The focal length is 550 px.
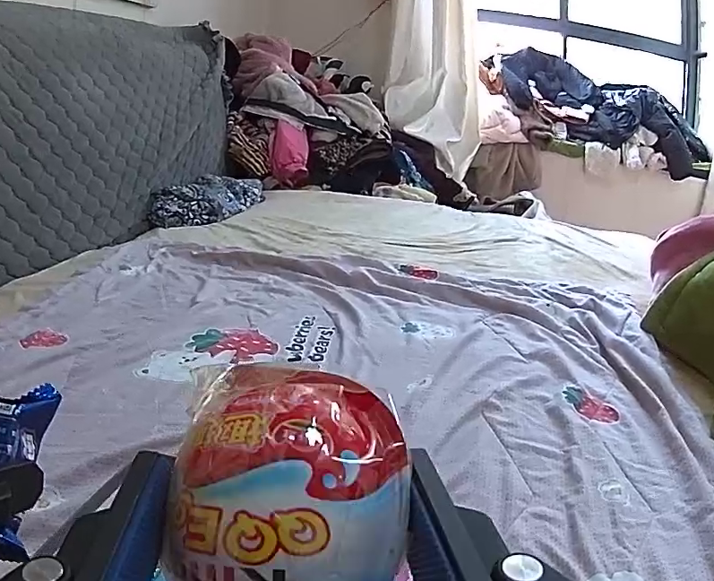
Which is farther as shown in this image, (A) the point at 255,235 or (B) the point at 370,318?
(A) the point at 255,235

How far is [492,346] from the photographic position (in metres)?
0.722

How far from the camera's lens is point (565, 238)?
1.433m

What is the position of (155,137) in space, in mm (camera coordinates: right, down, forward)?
(-548, -432, 1415)

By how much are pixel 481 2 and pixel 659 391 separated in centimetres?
316.2

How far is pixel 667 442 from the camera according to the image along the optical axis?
0.516 metres

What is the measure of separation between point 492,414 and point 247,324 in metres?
0.360

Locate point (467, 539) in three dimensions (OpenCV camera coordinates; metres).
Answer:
(0.019, 0.040, 0.082)

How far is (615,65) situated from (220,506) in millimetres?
3662

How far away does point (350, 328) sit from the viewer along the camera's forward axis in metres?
0.763

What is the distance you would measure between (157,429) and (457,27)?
7.940ft

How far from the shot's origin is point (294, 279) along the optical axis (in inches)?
36.95

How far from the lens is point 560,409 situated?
582 mm

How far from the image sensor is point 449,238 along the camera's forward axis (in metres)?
1.330

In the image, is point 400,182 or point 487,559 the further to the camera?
point 400,182

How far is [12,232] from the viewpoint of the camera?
91.8 centimetres

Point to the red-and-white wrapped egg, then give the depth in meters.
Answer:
[290,529], 0.085 meters

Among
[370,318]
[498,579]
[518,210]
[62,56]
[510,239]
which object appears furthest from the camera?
[518,210]
